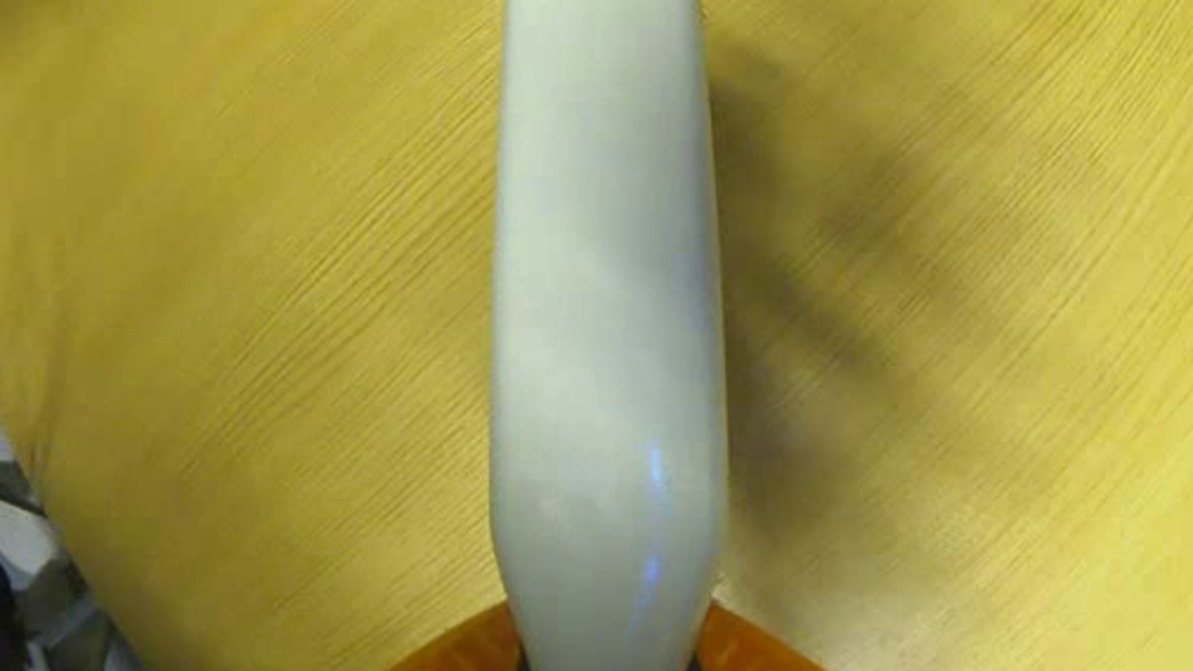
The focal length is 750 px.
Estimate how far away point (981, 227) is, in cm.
25.2
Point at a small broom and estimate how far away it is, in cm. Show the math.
Pixel: (608, 317)
Endpoints: (492, 523), (724, 523)
Span in pixels = 724 − 492 = 232 px
Physical span ≈ 3.4 cm
Depth = focal length × physical span ÷ span in pixels = 750 × 3.4 ÷ 232 = 11.0 cm
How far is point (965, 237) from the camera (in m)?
0.25
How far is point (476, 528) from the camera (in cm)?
26.8
